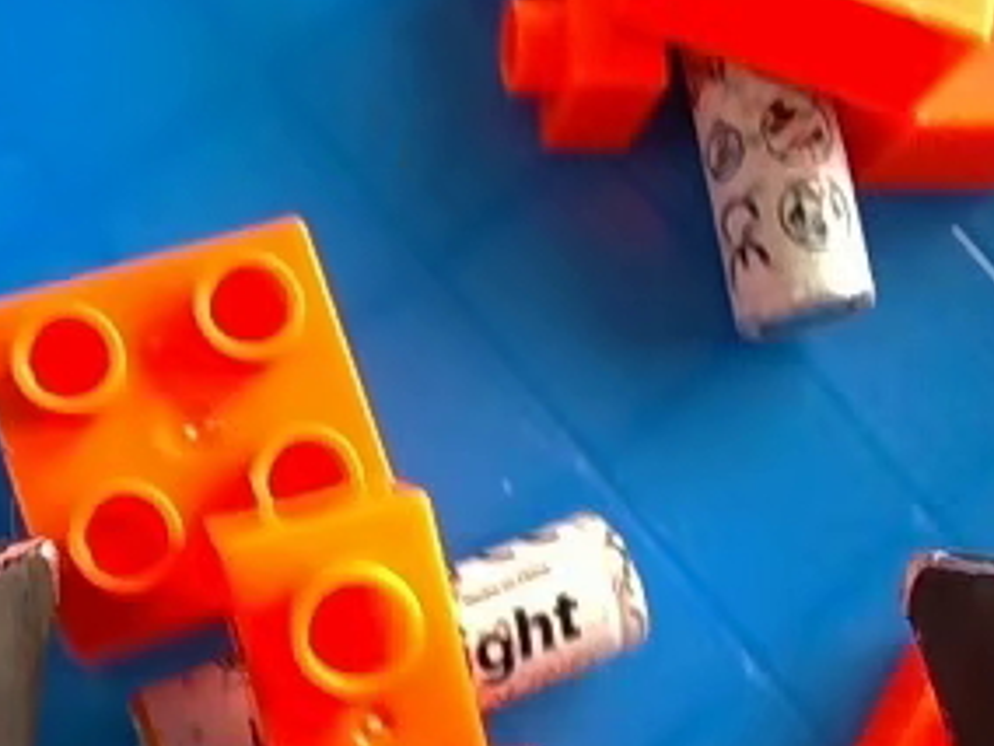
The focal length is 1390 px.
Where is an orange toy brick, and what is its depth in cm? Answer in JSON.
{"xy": [176, 387], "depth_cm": 12.0}
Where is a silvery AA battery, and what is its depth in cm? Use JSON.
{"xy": [775, 166], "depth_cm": 14.1}
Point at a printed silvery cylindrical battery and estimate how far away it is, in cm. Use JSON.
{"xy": [551, 597], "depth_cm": 13.3}
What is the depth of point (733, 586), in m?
0.148
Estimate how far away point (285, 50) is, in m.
0.151
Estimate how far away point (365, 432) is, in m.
0.120
